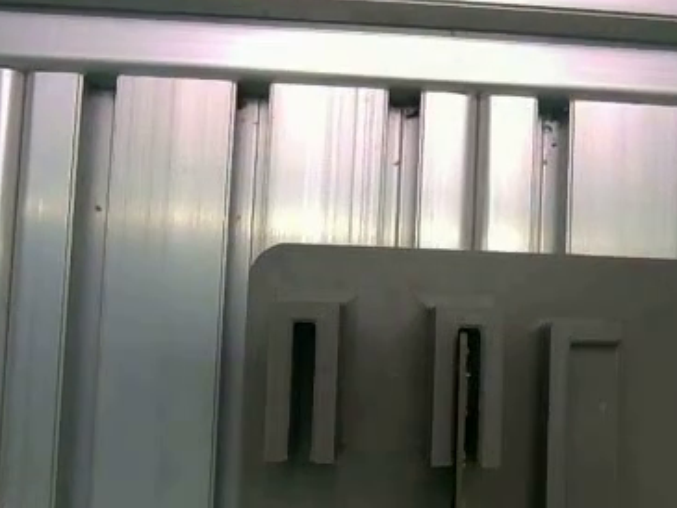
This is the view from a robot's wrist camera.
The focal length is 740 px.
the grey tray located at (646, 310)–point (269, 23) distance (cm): 12.4
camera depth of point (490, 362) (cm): 16.0
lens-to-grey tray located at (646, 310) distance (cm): 18.0
